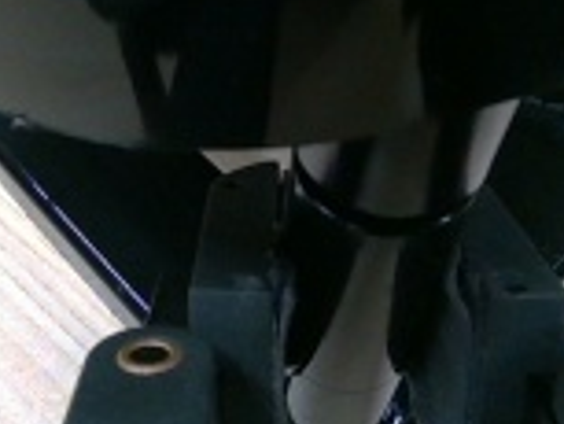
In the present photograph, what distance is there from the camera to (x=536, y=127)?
0.131 metres

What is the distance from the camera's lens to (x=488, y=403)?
0.250ft

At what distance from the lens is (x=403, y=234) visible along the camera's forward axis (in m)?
0.072

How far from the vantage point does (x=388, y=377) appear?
0.299 feet

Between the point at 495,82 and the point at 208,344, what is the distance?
0.038m

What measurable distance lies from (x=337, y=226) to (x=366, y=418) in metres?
0.033

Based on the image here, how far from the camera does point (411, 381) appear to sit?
0.301 ft

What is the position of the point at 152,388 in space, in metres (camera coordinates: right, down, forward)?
(-0.010, 0.014, 0.066)

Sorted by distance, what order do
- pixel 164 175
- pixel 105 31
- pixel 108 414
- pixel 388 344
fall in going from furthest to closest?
pixel 164 175, pixel 388 344, pixel 108 414, pixel 105 31

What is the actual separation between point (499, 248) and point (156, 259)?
4.8cm

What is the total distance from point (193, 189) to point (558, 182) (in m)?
0.056

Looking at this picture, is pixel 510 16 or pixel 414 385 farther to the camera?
pixel 414 385

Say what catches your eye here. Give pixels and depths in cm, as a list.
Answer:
- pale post [363, 296]: 7.9 cm

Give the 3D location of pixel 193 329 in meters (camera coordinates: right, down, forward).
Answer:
(-0.008, 0.011, 0.074)

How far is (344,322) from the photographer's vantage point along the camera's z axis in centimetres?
8.2

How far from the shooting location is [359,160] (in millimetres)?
64

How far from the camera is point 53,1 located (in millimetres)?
40

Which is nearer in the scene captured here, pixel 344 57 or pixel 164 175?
pixel 344 57
